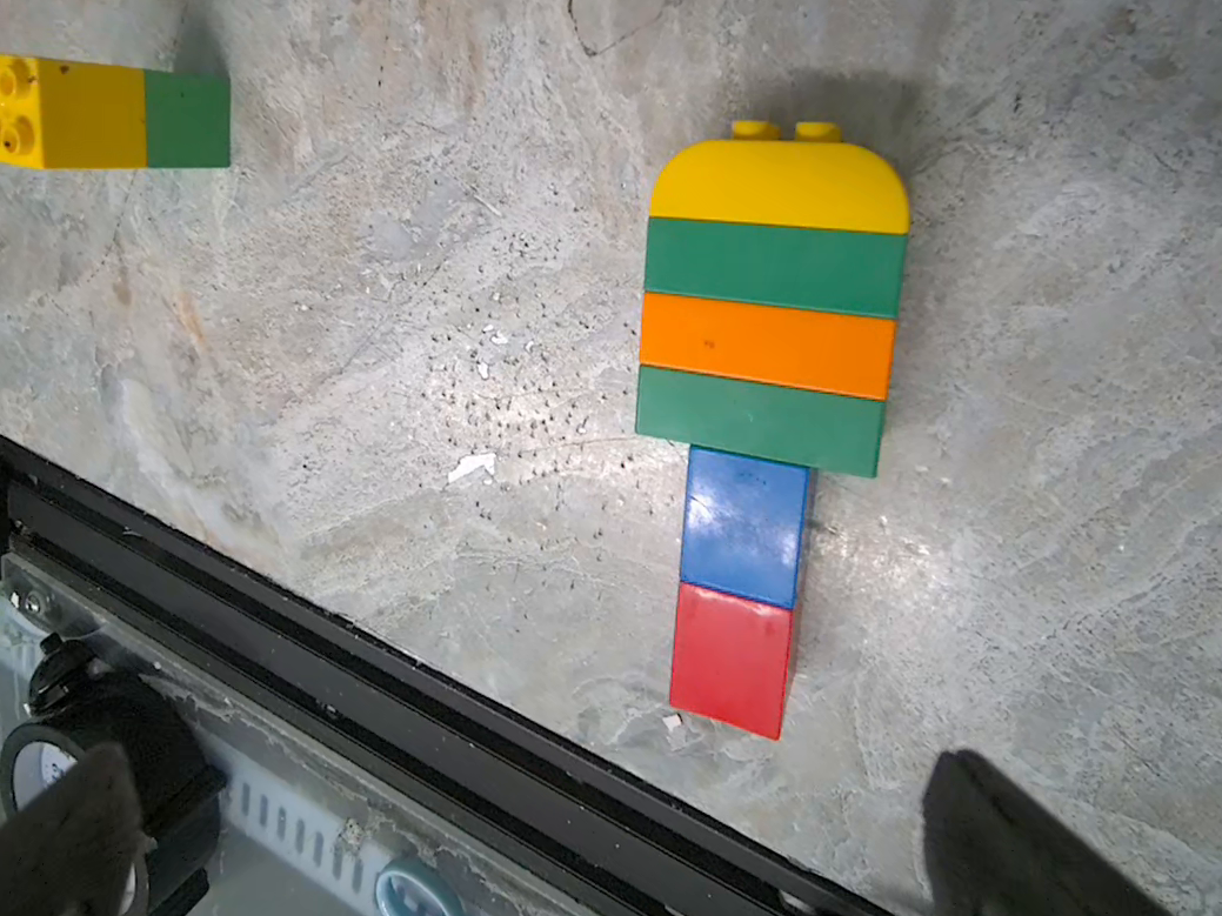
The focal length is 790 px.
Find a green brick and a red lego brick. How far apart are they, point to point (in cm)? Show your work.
Green brick: pixel (776, 423), depth ≈ 20.8 cm
Red lego brick: pixel (729, 643), depth ≈ 22.5 cm
Offset in the image plane ≈ 6.0 cm
Depth offset = 22.5 - 20.8 = 1.7 cm
Distance = √(offset in the image plane² + depth offset²) = √(6.0² + 1.7²) = 6.2 cm
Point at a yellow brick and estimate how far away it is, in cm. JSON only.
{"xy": [55, 109], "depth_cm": 25.0}
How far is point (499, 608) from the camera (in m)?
0.296
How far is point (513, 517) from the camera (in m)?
0.287
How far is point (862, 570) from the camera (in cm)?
23.6
